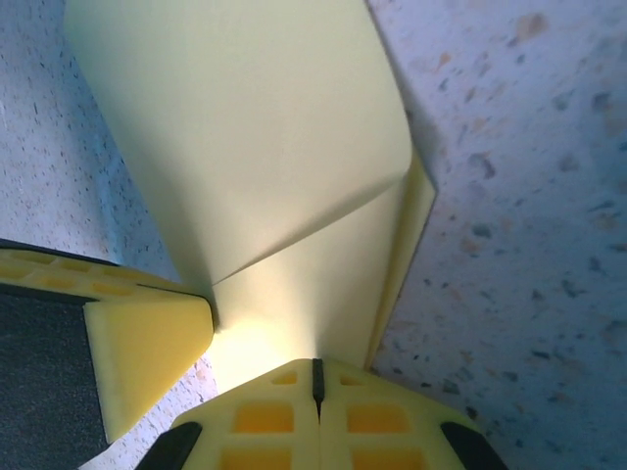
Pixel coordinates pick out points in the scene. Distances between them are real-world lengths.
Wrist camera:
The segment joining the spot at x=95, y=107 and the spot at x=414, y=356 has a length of 14cm.
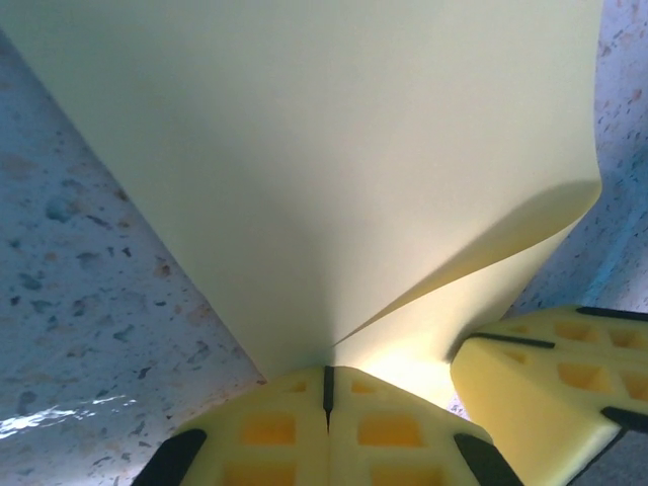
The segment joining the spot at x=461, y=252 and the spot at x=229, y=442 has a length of 7cm.
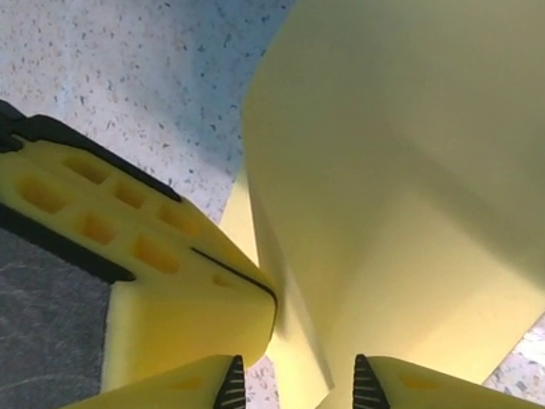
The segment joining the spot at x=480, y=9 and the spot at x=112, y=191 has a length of 9cm.
